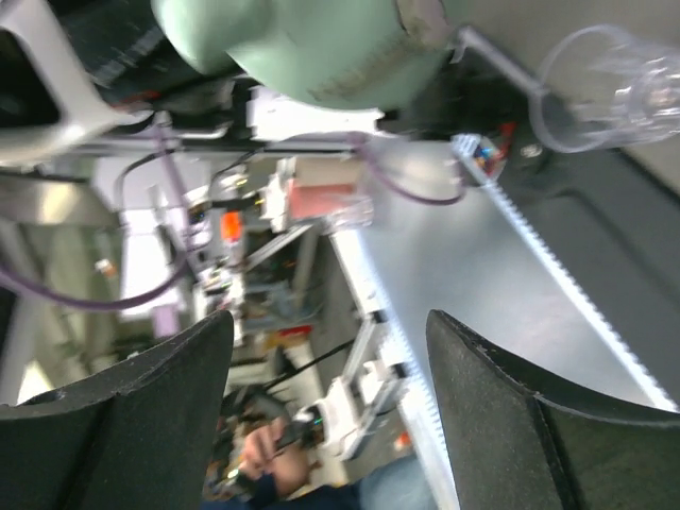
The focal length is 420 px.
[request] Estimate the distance between the camera and the spot at pixel column 185, row 381. (Unit: inches) A rough figure will do. Use a full sentence.
[reply] The spot at pixel column 185, row 381 is at a depth of 4 inches.
[request] From where this photo was taken, how far away is the spot at pixel column 266, row 283 (inches)? A rough figure will do. Use a full sentence.
[reply] From where the picture was taken, the spot at pixel column 266, row 283 is about 139 inches away.
[request] depth check: the mint-green mug located at column 320, row 43 beyond the spot at pixel column 544, row 419? (Y/N)
[reply] Y
[request] Please estimate how far the spot at pixel column 185, row 381 lies from the mint-green mug located at column 320, row 43. (Unit: inches) A rough figure will do. Use a full sentence.
[reply] In the real scene, the spot at pixel column 185, row 381 and the mint-green mug located at column 320, row 43 are separated by 3 inches, point to point.
[request] Estimate, in the real 3D scene, the distance from the spot at pixel column 266, row 283 to the spot at pixel column 625, row 160. (Unit: inches) A rough figure will do. Use a full sentence.
[reply] A straight line from the spot at pixel column 266, row 283 to the spot at pixel column 625, row 160 would be 130 inches long.
[request] Checking: how far is the spot at pixel column 440, row 243 from my camera right now (inches)? A rough figure will do. Use a full sentence.
[reply] The camera is separated from the spot at pixel column 440, row 243 by 25 inches.
[request] How far apart, point to point, are the spot at pixel column 440, row 243 and the spot at pixel column 361, row 187 (inches)? A rough figure will do. Use a full sentence.
[reply] The straight-line distance between the spot at pixel column 440, row 243 and the spot at pixel column 361, row 187 is 12 inches.
[request] Can you measure the spot at pixel column 489, row 375 to the spot at pixel column 544, row 419 (inches)? A rough figure will do. Use a full sentence.
[reply] From the spot at pixel column 489, row 375 to the spot at pixel column 544, row 419 it is 1 inch.
